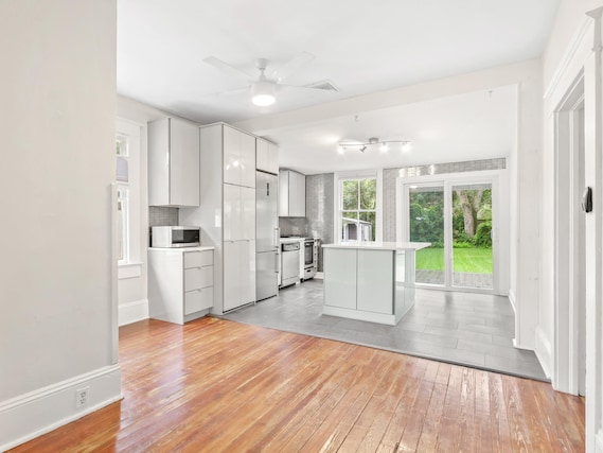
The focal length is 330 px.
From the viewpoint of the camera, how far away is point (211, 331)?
147 inches

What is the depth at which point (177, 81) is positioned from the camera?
11.6 ft

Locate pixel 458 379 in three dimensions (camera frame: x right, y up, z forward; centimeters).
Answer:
(123, -120, 265)

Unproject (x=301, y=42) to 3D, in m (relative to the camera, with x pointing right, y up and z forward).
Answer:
(0.00, 1.58, 2.84)

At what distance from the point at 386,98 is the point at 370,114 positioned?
0.26 m

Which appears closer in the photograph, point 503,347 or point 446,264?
point 503,347

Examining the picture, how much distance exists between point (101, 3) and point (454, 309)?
5.27 meters

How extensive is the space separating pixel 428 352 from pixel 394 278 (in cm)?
98

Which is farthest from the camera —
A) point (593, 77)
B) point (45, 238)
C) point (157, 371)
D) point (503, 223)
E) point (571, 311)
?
point (503, 223)

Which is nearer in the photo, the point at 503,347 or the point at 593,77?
the point at 593,77

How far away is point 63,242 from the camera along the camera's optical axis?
77.7 inches

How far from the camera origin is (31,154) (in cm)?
183

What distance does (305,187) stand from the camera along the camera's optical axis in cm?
833

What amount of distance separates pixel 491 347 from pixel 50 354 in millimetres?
3677

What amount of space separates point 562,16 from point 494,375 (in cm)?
270

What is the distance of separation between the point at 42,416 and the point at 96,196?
133cm

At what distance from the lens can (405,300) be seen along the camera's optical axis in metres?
4.51

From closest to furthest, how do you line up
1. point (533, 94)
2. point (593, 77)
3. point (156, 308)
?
point (593, 77)
point (533, 94)
point (156, 308)

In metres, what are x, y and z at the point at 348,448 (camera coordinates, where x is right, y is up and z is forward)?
(0.25, -1.20, 1.80)

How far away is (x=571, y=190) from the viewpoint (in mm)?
2385

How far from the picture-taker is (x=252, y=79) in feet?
10.3

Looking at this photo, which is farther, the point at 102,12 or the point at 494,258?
the point at 494,258

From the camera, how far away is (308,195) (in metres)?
8.32
